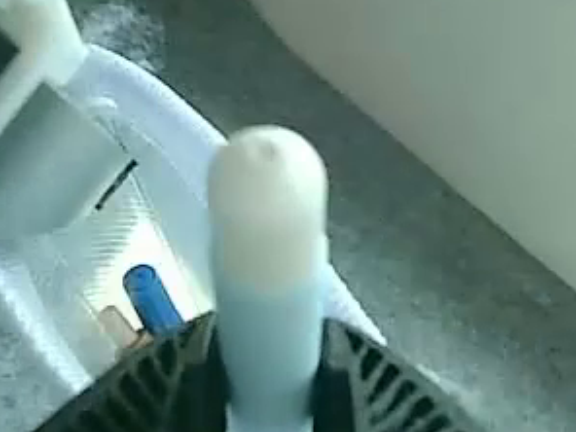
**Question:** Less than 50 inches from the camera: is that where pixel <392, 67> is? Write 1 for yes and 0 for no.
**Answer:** 1

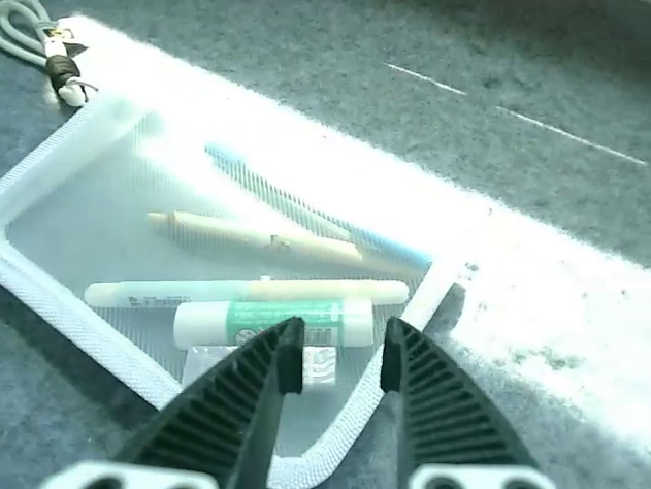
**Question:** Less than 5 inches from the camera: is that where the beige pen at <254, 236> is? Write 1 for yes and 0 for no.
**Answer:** 0

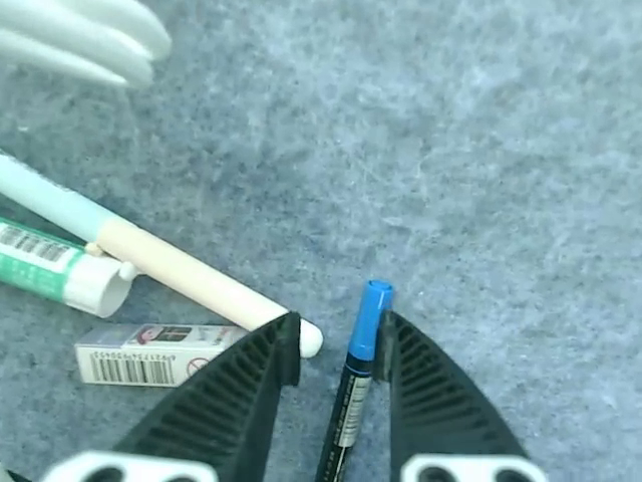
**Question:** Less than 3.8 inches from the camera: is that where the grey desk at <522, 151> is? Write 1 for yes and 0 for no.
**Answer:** 0

